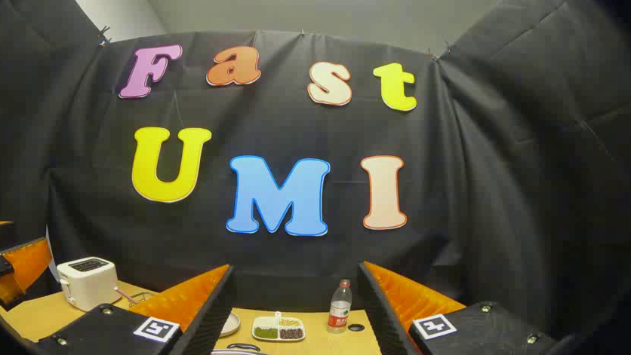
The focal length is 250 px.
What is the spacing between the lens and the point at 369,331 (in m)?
0.626

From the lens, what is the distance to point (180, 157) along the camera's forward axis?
0.785 m

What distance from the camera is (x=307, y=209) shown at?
0.823 meters

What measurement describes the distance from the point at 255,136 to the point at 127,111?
23.69 inches

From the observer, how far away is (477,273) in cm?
66.1

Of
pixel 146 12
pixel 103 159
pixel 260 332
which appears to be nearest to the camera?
pixel 260 332

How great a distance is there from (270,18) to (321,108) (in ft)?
6.455

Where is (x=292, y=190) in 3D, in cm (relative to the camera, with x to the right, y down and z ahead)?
(-7.8, 5.0, 82.6)

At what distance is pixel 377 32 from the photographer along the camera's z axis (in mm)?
2069

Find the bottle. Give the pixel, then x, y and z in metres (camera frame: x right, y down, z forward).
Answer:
(339,307), at (0.080, 0.440, 0.628)

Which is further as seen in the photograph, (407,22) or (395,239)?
(407,22)

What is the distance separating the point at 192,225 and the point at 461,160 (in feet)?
3.375

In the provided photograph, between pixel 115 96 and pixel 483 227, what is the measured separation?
1613 mm

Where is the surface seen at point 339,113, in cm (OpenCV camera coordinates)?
(9.3, -27.4, 88.6)

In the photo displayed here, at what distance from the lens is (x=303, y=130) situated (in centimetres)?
86.1

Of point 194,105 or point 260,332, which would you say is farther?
point 194,105

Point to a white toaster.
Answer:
(88, 282)

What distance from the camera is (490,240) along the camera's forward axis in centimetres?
64.1

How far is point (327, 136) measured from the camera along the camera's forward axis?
2.847 ft
